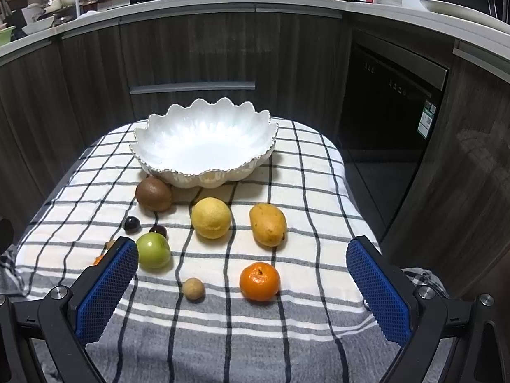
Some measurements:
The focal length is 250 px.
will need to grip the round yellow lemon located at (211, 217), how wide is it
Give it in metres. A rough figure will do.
0.06 metres.
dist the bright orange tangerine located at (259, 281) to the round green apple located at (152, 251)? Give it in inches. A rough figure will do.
5 inches.
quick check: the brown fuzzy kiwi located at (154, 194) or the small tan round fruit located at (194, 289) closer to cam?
The small tan round fruit.
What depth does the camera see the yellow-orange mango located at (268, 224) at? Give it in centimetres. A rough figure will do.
33 centimetres.
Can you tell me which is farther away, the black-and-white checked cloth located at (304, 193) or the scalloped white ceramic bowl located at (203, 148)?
The scalloped white ceramic bowl.
